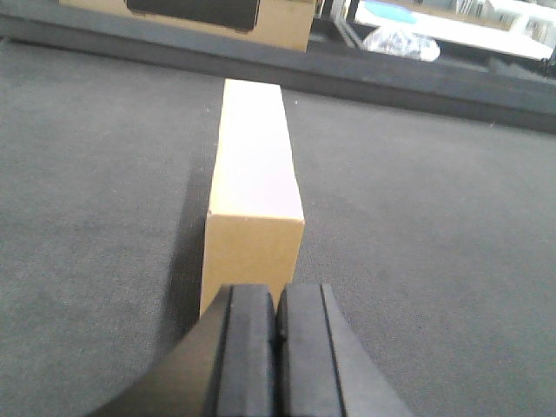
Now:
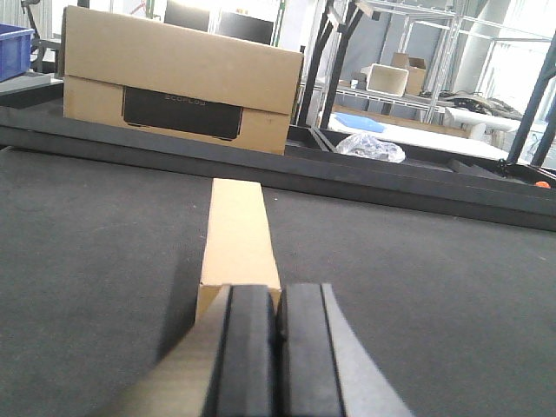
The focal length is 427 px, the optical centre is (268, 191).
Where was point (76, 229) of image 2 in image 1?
[81, 134]
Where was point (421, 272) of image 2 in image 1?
[452, 185]
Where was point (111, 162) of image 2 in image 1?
[116, 58]
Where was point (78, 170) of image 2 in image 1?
[81, 66]
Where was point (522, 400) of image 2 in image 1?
[554, 326]
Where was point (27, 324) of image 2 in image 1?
[30, 238]
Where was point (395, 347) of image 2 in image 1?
[421, 267]
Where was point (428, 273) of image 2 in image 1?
[460, 186]
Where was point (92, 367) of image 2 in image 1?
[100, 284]
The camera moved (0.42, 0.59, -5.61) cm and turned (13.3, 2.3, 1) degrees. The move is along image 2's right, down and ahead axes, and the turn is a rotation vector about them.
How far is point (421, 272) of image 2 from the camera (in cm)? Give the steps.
Same point in image 1: (452, 185)
Lens distortion: small
Corrected for the turn = (452, 185) rotated by (-13.3, -2.3, -1) degrees = (437, 282)
Parallax in x = 437 − 421 = 16 px
Pixels from centre = 437 − 268 = 169 px
Depth = (focal length × move right − pixels from centre × move ahead) ÷ parallax = (427 × 0.42 − 169 × (-5.61)) ÷ 16 = (179.34 − (-948.09)) ÷ 16 = 1127.43 ÷ 16 = 70.5 cm
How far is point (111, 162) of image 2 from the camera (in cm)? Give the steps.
Same point in image 1: (116, 58)
Lens distortion: small
Corrected for the turn = (116, 58) rotated by (-13.3, -2.3, -1) degrees = (102, 163)
Parallax in x = 102 − 111 = -9 px, too small to triangulate
Depth ≈ 90.5 cm
